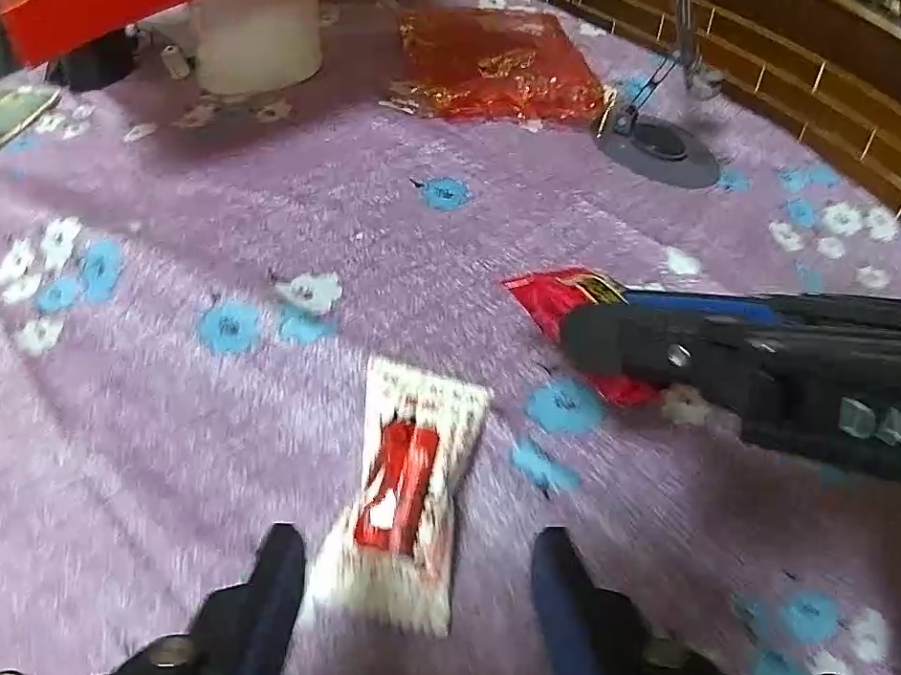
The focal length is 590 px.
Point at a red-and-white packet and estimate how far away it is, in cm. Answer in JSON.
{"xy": [387, 555], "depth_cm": 16.3}
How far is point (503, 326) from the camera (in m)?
0.218
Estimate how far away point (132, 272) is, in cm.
21.3
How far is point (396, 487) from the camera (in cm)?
16.1
